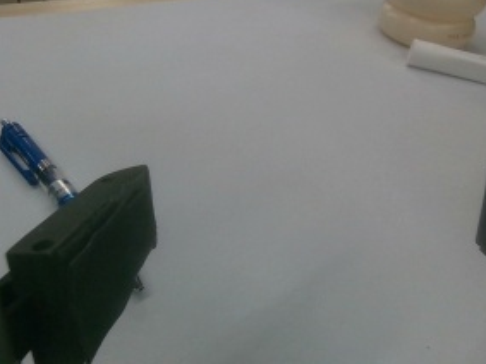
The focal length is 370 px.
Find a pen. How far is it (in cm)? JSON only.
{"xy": [35, 162], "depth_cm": 19.9}
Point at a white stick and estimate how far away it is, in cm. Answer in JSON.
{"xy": [457, 62], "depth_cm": 34.0}
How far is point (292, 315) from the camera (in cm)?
15.9
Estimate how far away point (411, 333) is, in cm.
15.9
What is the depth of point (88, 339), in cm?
6.4
